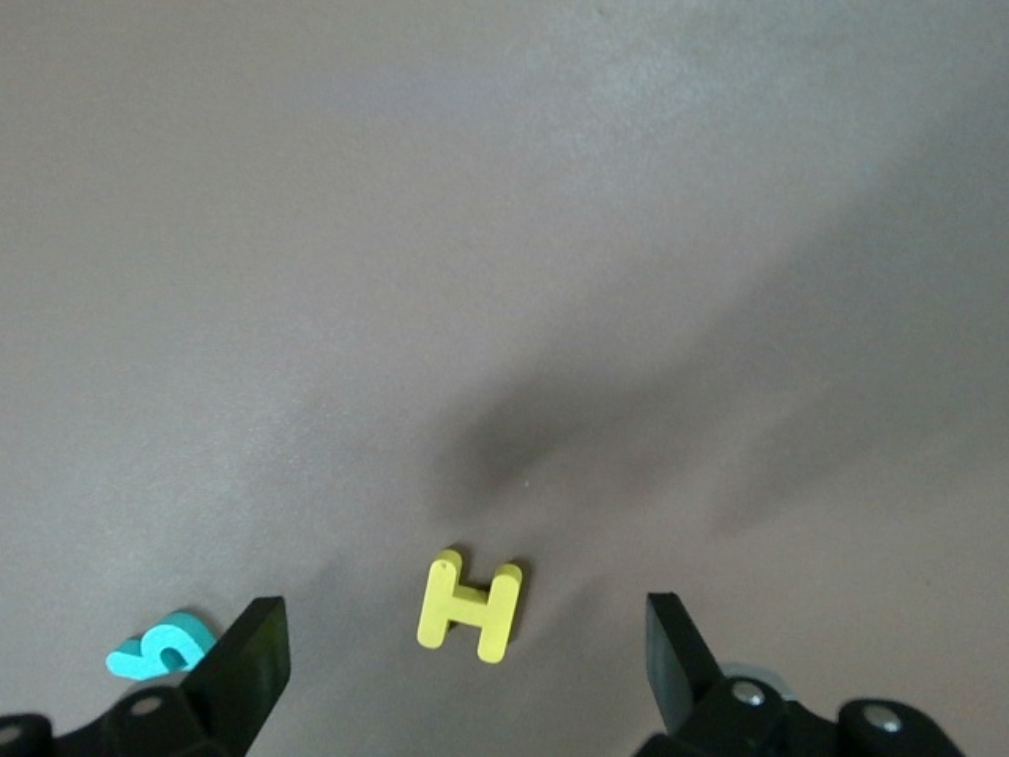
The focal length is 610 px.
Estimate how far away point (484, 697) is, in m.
0.208
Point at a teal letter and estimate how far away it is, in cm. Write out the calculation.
Position in the image: (160, 647)
Edges: (122, 677), (206, 625)
Size in the image = sqrt((206 - 122)^2 + (677 - 625)^2) = 99 px
Real size ≈ 3.4 cm
Depth = focal length * real size / size in the image = 610 * 3.4 / 99 = 20.9 cm
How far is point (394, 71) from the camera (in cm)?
17.8
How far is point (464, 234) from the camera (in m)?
0.184
